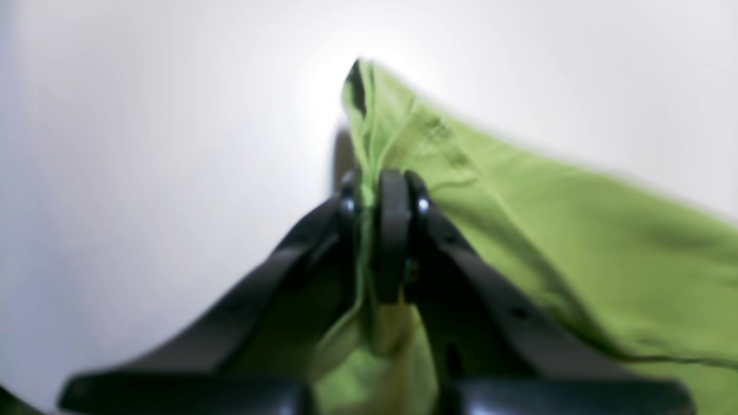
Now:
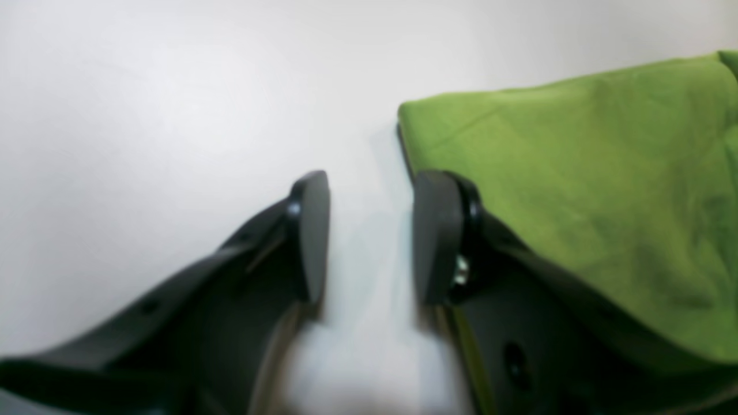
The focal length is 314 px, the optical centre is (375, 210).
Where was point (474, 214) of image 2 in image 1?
on the gripper
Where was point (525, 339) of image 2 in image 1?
on the gripper
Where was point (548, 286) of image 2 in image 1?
on the gripper
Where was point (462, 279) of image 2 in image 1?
on the gripper
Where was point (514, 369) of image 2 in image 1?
on the gripper
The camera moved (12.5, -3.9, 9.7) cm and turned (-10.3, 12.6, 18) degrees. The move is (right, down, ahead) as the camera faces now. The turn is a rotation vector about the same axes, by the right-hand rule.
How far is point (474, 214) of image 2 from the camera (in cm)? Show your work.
In image 1: it moves with the camera, so can't triangulate
Depth by eye ≈ 8.2 cm
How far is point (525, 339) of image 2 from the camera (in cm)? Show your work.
In image 1: it moves with the camera, so can't triangulate
Depth by eye ≈ 6.7 cm
